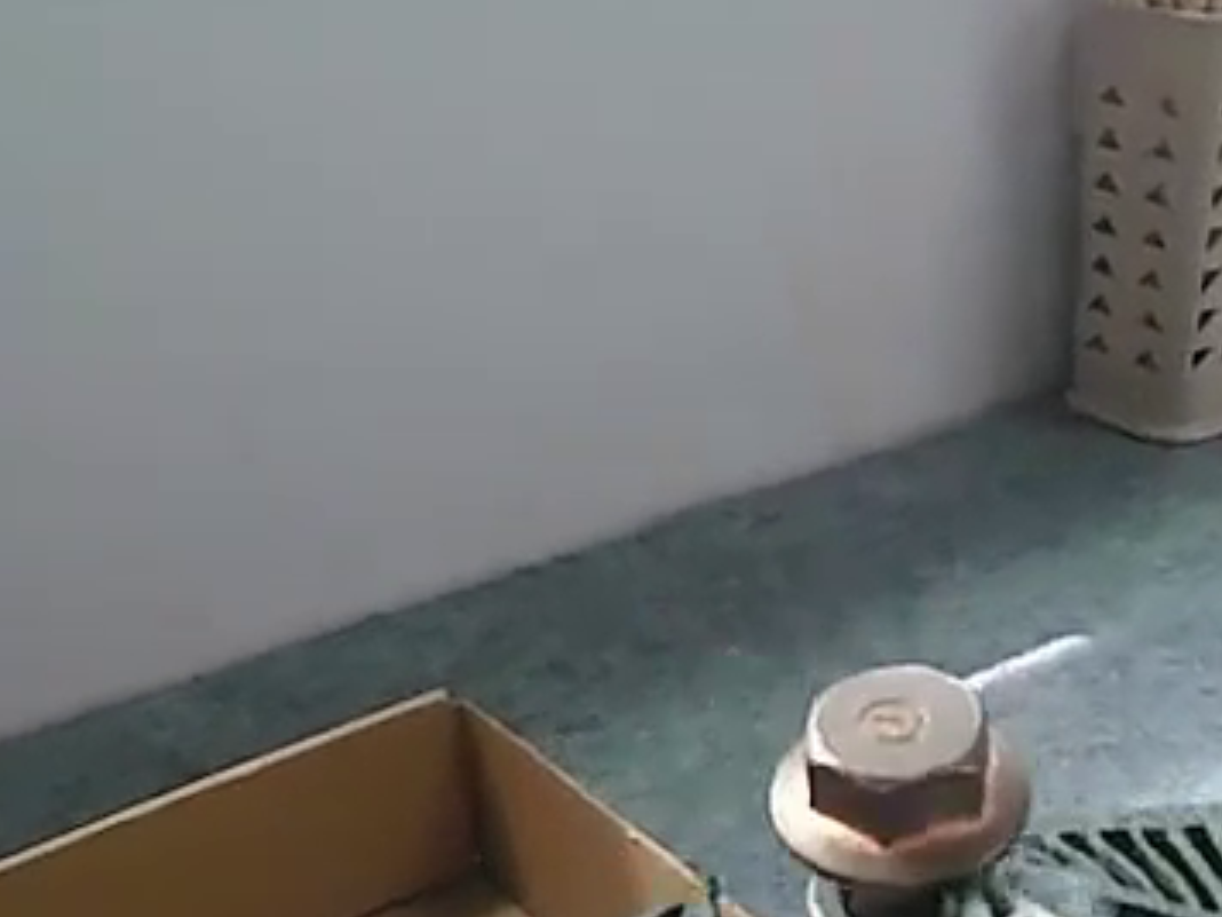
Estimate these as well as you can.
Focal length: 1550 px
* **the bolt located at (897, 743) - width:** 1.5 cm
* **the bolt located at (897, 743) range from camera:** 12.5 cm
